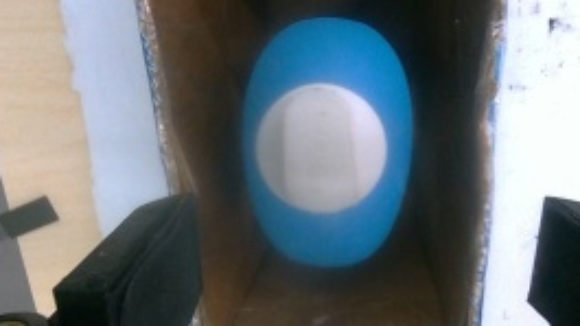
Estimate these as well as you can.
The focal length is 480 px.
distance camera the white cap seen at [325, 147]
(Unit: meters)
0.109
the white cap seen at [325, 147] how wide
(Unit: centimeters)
3.2
